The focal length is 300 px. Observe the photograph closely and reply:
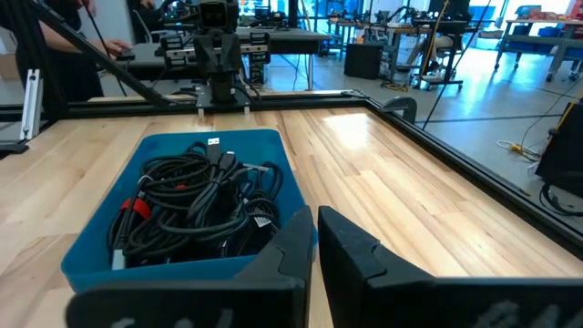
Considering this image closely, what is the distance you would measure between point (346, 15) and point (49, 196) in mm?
5352

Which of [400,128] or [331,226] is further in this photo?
[400,128]

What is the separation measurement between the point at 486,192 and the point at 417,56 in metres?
4.984

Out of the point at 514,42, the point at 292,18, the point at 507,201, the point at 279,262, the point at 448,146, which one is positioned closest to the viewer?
the point at 279,262

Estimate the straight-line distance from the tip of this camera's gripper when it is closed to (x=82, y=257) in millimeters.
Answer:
203

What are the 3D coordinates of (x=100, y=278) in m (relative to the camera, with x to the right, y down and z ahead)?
(-0.124, 0.073, 0.192)

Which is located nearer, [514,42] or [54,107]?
[54,107]

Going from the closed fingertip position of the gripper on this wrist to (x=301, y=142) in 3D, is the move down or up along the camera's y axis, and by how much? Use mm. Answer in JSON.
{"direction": "up", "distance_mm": 65}

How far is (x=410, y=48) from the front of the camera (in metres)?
4.822

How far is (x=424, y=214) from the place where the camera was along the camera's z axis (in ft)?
1.240

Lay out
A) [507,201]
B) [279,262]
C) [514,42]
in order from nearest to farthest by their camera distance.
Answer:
[279,262] → [507,201] → [514,42]

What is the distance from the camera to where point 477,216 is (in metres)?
0.378

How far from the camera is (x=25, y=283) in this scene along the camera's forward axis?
0.882 ft

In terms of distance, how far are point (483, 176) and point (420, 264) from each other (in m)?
0.224

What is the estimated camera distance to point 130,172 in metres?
0.340

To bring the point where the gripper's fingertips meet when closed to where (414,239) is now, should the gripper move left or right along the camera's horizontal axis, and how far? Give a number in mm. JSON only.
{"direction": "right", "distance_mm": 133}

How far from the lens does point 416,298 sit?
41mm

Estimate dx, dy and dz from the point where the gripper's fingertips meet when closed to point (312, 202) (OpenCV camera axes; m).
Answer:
(0.021, 0.030, 0.284)

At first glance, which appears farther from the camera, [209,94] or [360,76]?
[360,76]

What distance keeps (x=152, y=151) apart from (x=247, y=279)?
38.1cm

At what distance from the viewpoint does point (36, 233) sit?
327 millimetres

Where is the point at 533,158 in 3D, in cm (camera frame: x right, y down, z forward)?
(216.3, -7.6, 258.6)

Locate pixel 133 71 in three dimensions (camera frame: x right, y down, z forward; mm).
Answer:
(-508, -309, 953)

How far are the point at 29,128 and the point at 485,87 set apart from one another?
5613 mm

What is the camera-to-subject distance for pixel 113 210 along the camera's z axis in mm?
279

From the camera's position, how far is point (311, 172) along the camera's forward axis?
46.7 centimetres

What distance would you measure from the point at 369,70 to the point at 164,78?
461.6 cm
